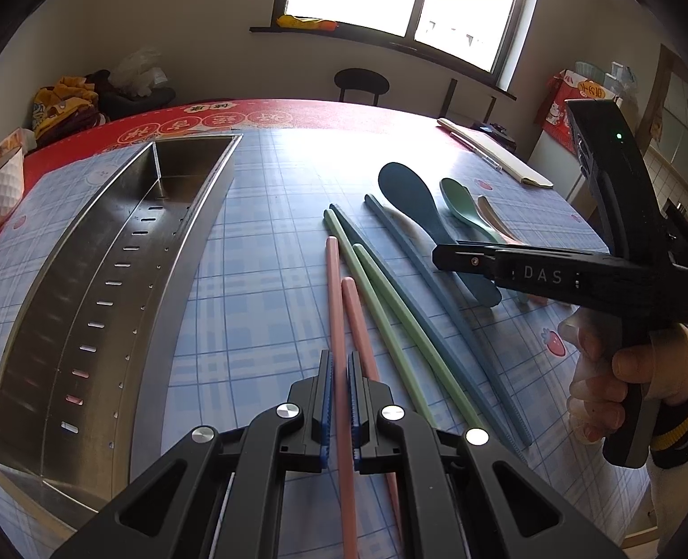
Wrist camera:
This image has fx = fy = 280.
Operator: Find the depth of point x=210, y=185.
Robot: 5.8 inches
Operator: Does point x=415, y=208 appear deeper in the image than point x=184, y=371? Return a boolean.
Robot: true
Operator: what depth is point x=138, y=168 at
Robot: 6.7 inches
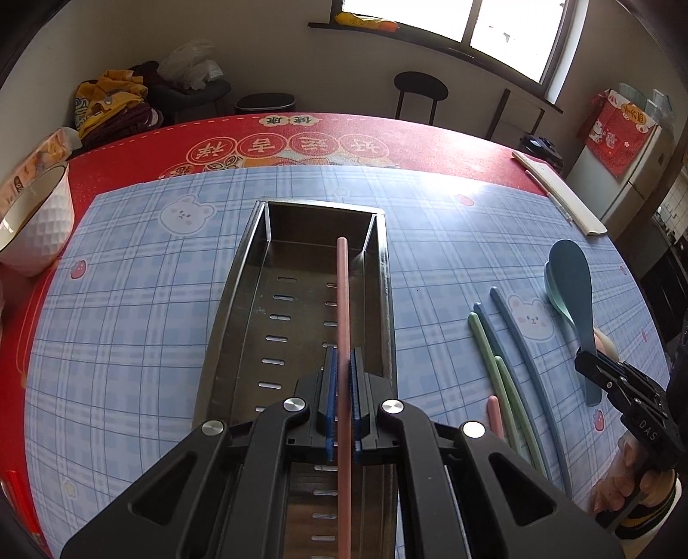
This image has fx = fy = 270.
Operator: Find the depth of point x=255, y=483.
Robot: 1.9 inches
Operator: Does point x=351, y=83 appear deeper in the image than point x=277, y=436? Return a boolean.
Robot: true
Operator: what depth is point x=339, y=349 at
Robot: 5.0 inches
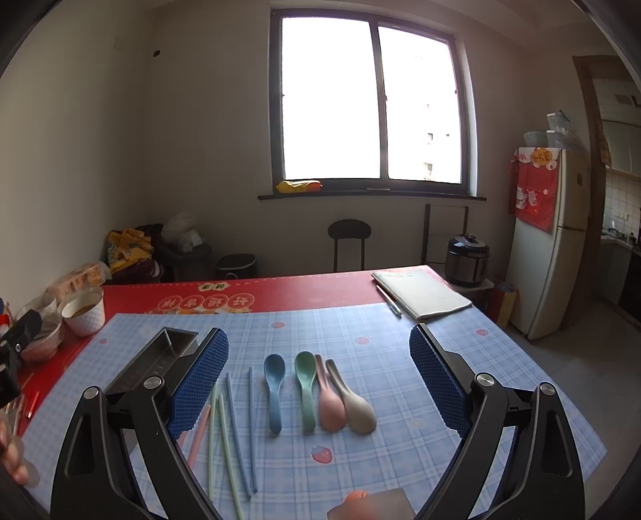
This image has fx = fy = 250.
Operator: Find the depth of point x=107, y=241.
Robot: 35.7 inches
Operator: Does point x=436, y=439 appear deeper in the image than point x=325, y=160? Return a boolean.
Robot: false
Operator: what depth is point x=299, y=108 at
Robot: 51.9 inches
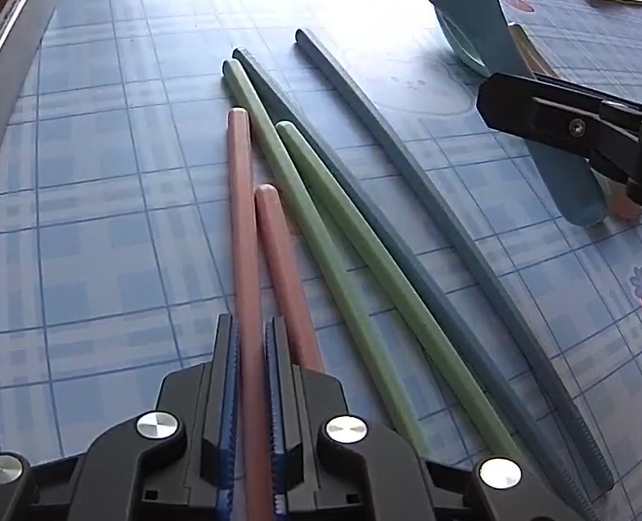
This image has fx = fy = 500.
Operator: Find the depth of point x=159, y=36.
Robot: 7.9 inches
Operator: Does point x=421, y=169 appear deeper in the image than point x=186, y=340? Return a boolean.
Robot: true
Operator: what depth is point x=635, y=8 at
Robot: 17.4 inches
